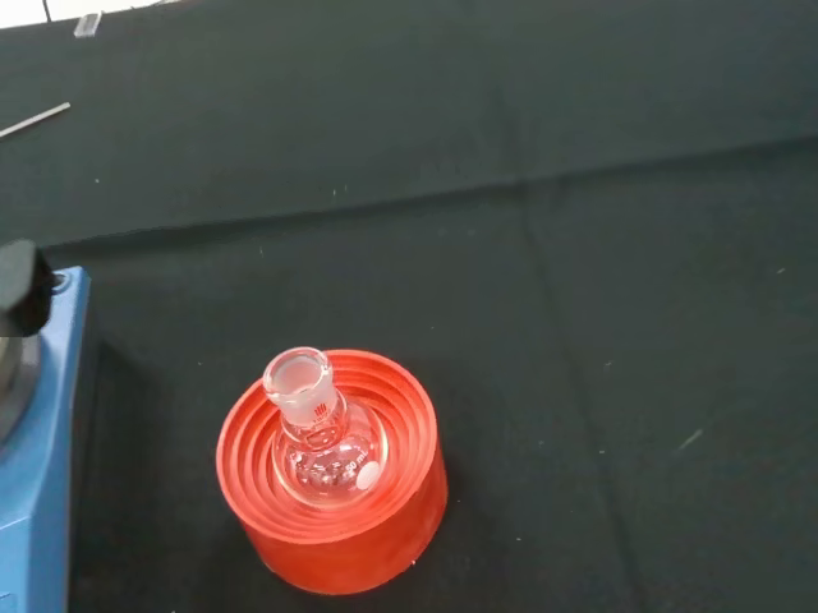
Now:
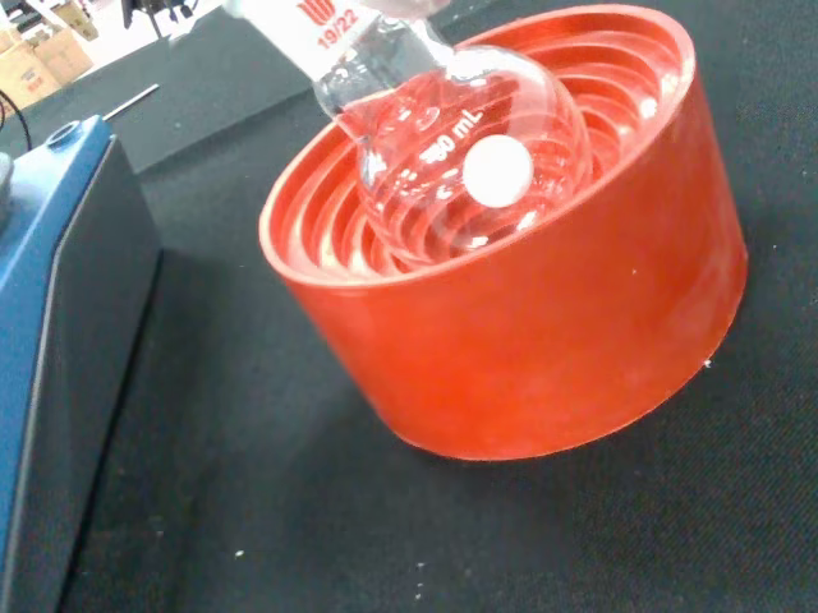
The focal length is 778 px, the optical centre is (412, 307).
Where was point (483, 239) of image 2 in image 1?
[329, 495]
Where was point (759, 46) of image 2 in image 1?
[496, 345]
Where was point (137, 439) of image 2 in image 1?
[100, 514]
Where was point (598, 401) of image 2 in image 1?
[363, 580]
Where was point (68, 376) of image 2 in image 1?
[75, 488]
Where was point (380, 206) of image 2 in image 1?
[282, 464]
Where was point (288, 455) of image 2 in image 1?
[201, 555]
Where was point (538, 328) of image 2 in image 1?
[344, 560]
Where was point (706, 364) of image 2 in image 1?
[413, 562]
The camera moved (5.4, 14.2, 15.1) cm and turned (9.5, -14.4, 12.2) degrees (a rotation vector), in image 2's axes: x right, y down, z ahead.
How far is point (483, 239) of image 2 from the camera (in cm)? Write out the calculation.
In image 1: (329, 495)
Lens distortion: small
Without the rotation = (329, 495) rotated by (-9.5, 14.4, -12.2) degrees = (585, 634)
Disparity in y = 634 - 239 = 395 px
Pixels from centre = 634 - 307 = 327 px
Depth = (focal length × move down - pixels from centre × move ahead) / disparity = (778 × 14.2 - 327 × 15.1) / 395 = (11047.6 - 4937.7) / 395 = 6109.9 / 395 = 15.5 cm
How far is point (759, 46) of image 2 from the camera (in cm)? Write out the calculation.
In image 1: (496, 345)
Lens distortion: small
Without the rotation = (496, 345) rotated by (-9.5, 14.4, -12.2) degrees = (728, 440)
Disparity in y = 440 - 46 = 394 px
Pixels from centre = 440 - 307 = 133 px
Depth = (focal length × move down - pixels from centre × move ahead) / disparity = (778 × 14.2 - 133 × 15.1) / 394 = (11047.6 - 2008.3) / 394 = 9039.3 / 394 = 22.9 cm
